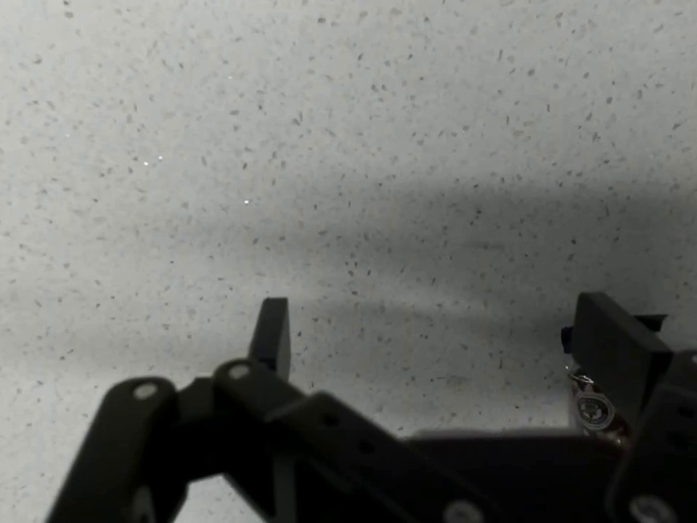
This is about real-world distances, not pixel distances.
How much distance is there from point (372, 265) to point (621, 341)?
0.413 feet

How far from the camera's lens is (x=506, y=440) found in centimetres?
9.3

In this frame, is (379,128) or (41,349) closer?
(379,128)

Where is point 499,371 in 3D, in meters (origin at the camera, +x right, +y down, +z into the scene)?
(0.075, 0.054, 0.265)

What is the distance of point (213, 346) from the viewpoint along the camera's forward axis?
0.26 meters

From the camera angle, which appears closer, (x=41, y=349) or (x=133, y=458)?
(x=133, y=458)

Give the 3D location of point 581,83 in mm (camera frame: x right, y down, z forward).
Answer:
(95, -73, 218)

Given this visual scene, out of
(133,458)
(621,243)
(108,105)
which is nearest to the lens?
(133,458)

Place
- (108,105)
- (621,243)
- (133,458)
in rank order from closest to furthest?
(133,458), (108,105), (621,243)

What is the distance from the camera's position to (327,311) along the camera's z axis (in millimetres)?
254

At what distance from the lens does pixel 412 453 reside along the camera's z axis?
81 mm

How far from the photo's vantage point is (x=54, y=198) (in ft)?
0.77

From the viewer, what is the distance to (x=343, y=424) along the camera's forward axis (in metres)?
0.09

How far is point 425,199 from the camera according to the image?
0.23 metres

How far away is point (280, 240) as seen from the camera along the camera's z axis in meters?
0.24

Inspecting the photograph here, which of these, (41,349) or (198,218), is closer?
(198,218)

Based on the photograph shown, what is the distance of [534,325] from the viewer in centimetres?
25.6

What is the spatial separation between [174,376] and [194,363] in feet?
0.04

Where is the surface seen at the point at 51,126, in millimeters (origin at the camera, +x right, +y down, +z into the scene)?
(-127, -58, 223)

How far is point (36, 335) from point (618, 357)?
9.97 inches

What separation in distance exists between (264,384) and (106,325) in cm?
18.0

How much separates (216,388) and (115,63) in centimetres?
16.5

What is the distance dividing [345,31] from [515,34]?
67mm
